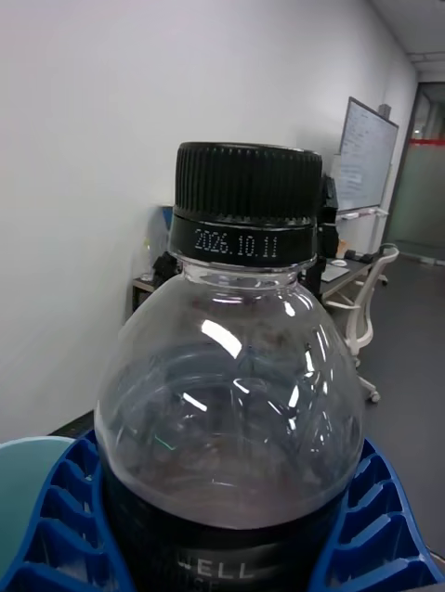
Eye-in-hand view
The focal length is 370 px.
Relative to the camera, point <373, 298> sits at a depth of 4.1 m.
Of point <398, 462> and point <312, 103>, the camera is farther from point <312, 103>.
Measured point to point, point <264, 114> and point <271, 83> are 0.2 m apart.
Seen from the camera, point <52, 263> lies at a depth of 1.5 m.
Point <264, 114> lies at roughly 2.4 m from the camera.
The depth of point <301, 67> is 2.7 m.
